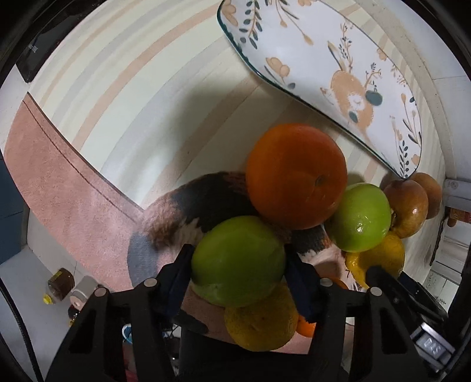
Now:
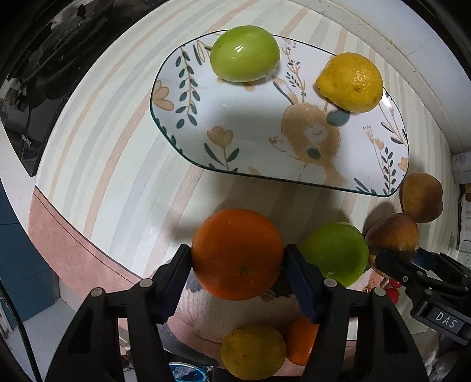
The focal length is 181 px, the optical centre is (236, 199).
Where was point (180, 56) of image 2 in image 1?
out of view
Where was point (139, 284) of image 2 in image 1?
on the gripper
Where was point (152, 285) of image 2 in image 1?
on the gripper
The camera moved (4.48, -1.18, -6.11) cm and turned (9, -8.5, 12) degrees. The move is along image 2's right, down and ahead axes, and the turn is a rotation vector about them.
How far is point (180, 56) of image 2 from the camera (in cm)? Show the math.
In image 1: out of view, so can't triangulate
Estimated depth ≈ 12.1 cm
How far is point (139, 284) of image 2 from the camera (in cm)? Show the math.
In image 1: it moves with the camera, so can't triangulate
Estimated depth ≈ 7.1 cm
